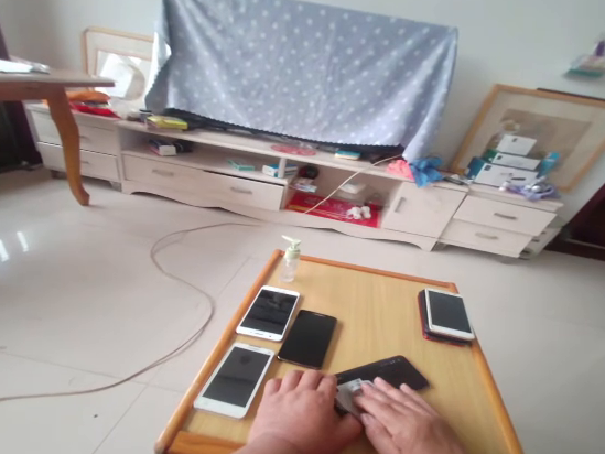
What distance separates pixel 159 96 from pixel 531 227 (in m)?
2.205

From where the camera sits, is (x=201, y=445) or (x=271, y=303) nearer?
(x=201, y=445)

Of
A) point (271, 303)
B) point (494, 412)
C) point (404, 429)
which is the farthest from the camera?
point (271, 303)

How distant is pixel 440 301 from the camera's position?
2.198 feet

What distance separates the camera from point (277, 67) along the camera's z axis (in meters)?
1.747

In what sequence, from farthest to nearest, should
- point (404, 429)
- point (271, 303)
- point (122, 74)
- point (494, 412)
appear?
point (122, 74), point (271, 303), point (494, 412), point (404, 429)

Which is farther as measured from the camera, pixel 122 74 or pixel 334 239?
pixel 122 74

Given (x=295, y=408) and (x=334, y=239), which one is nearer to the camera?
(x=295, y=408)

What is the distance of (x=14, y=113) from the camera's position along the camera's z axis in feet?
7.534

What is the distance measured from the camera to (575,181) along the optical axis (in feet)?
6.545

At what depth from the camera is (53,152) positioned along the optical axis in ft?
7.111

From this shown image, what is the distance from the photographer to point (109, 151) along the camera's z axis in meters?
2.083

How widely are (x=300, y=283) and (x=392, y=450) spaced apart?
40.7 centimetres

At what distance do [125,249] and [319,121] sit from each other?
1267 mm

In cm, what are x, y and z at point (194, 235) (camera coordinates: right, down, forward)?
(-53.9, 6.8, 177.0)

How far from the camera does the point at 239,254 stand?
165.0 cm

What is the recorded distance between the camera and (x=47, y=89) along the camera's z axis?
1470 millimetres

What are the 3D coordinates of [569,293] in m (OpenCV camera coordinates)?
(1.545, 0.517, 1.958)

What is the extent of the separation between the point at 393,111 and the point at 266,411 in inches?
70.11

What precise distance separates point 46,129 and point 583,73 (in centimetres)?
278.7

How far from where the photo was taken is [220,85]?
1808mm

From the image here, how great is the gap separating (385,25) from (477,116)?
2.525ft

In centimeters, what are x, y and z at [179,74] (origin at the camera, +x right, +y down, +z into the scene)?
(-61.4, -100.4, 188.1)
